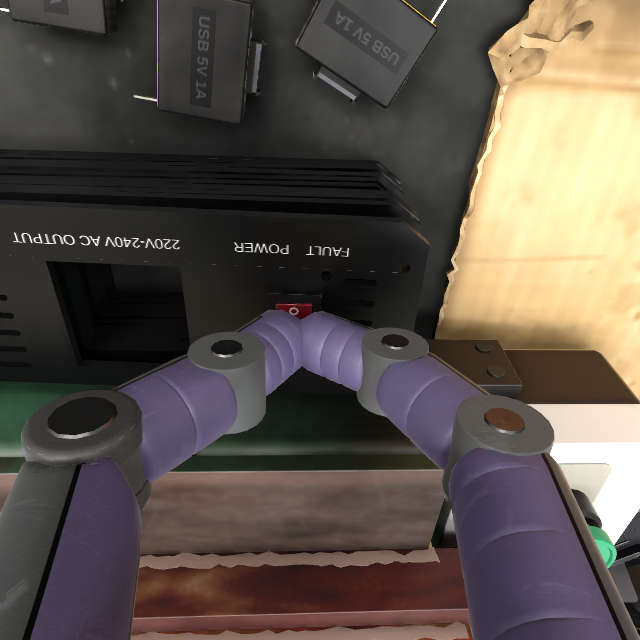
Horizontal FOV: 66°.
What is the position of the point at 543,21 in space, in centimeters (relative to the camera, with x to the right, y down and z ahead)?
(6.3, -8.4, 13.9)

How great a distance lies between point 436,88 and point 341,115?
30 millimetres

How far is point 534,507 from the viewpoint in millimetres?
73

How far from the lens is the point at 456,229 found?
180 mm

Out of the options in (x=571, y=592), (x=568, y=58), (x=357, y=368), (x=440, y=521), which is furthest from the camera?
(x=440, y=521)

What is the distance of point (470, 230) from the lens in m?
0.176

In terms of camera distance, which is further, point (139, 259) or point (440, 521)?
point (440, 521)

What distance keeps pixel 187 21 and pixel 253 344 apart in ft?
0.285

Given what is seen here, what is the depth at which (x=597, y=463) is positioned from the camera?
0.539 ft

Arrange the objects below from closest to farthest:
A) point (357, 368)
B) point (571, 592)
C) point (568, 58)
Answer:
point (571, 592), point (357, 368), point (568, 58)

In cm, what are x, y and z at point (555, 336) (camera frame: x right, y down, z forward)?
(9.8, 0.7, 20.6)

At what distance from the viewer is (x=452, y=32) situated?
0.470 feet

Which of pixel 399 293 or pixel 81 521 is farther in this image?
pixel 399 293

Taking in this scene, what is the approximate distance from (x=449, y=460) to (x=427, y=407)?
0.43 inches

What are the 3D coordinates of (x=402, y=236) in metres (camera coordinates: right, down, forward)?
(0.021, -0.022, 0.128)

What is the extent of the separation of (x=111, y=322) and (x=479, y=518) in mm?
140

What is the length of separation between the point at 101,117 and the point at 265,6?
59 millimetres

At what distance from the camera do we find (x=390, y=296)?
139 millimetres

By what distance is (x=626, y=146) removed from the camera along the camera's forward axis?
0.161 metres

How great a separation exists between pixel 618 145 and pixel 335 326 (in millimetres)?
115

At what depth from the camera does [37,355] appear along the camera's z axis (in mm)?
152

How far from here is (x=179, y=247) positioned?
131 mm

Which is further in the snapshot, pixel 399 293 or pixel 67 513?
pixel 399 293
